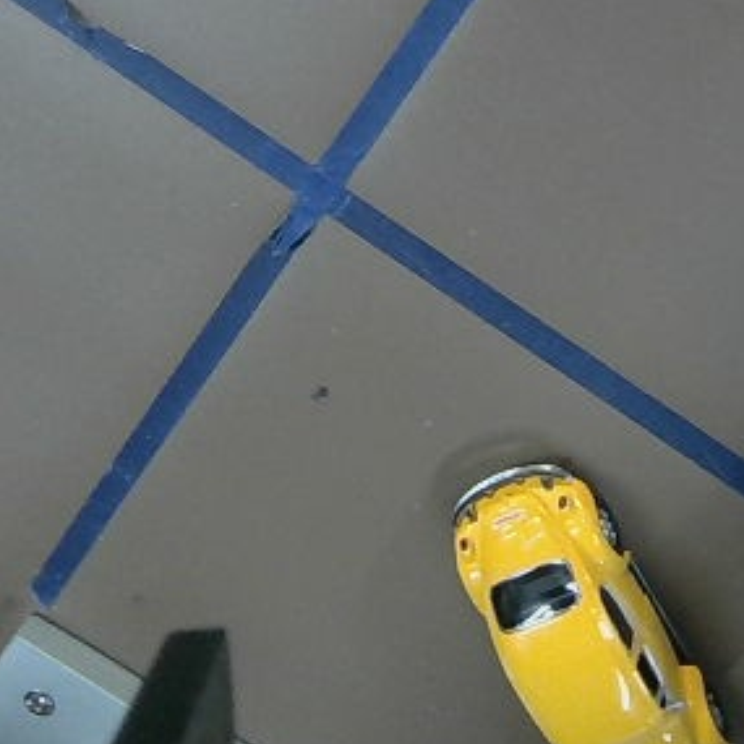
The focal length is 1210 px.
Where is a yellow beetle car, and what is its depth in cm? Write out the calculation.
Pixel: (588, 646)
Opposite edges: (509, 679), (652, 598)
Apparent size = √((652 − 509)² + (679 − 598)²) = 164 px
Actual size ≈ 5.0 cm
Distance = focal length × actual size ÷ apparent size = 1210 × 5.0 ÷ 164 = 36.9 cm
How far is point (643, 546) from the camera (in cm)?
37.9
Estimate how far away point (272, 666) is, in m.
0.412
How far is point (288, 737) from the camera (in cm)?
42.1
